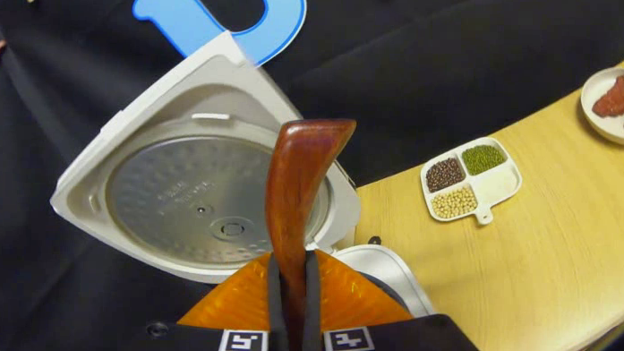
Can you tell how far the point at (149, 256) is from the camera? Estimated at 25.9 cm.
Estimate, in the real 3D scene, the distance from the spoon handle at (294, 199) to the point at (359, 235). ~42.3 cm
Need to know the nearer one: the point at (359, 65) or the spoon handle at (294, 199). Going with the spoon handle at (294, 199).
Checking: how far is the point at (73, 218) from my camera right now? The point at (73, 218) sits about 19.8 cm away.
What is the depth value of the point at (159, 29)? Looks like 42.8 cm.
depth from camera for the point at (403, 108) I'd estimate 54.6 cm.
